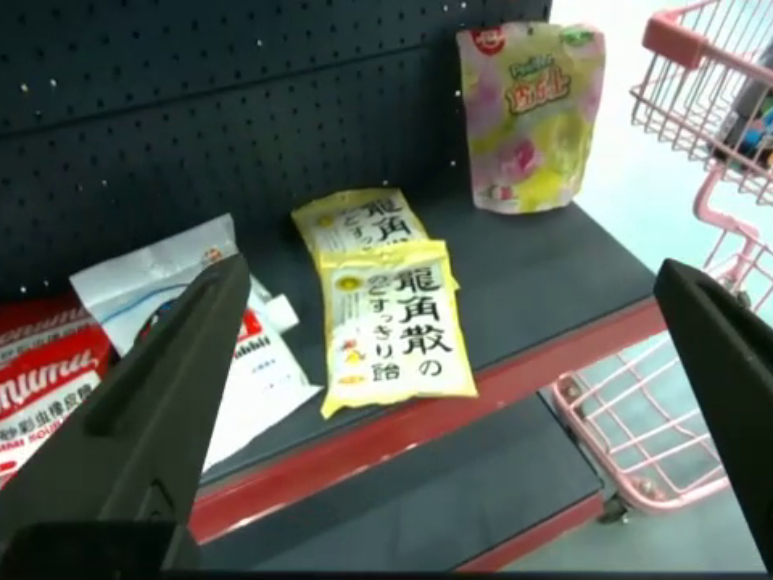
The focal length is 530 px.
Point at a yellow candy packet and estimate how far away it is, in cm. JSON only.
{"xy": [393, 337], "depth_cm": 47.5}
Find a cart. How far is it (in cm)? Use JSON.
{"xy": [627, 405], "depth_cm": 100.9}
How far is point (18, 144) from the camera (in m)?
0.453
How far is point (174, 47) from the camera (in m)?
0.459
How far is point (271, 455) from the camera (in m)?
0.428
